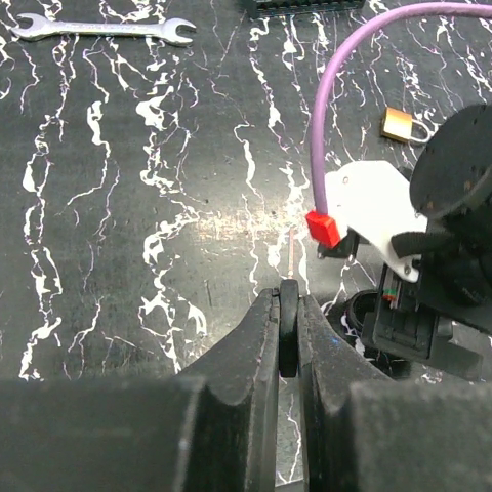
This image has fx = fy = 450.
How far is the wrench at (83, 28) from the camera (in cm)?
45.3
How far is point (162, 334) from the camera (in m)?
0.356
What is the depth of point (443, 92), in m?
0.543
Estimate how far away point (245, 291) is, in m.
0.385
